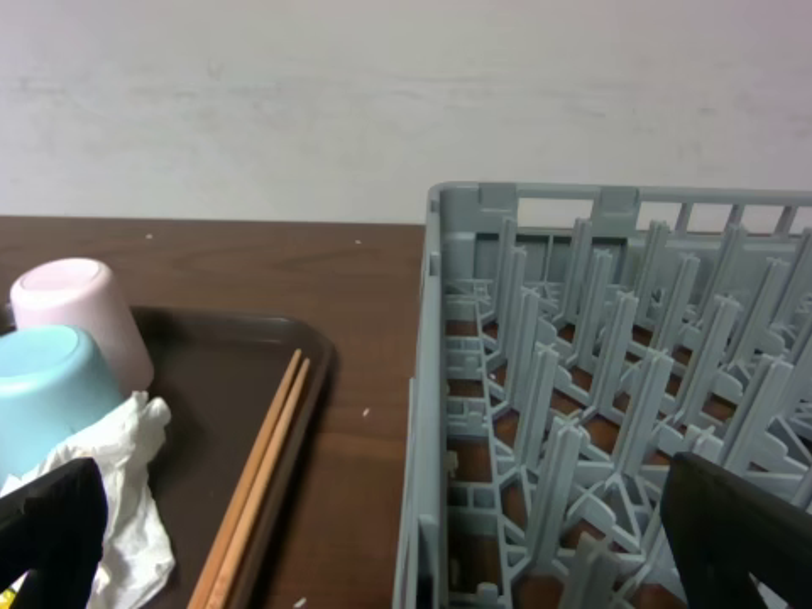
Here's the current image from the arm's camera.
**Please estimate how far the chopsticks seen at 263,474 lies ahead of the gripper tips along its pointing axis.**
15.6 centimetres or so.

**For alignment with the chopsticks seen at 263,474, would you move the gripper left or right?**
Left, that's it.

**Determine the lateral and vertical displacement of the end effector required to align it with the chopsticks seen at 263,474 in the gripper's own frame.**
You'd move 6.6 centimetres left and 13.4 centimetres down.

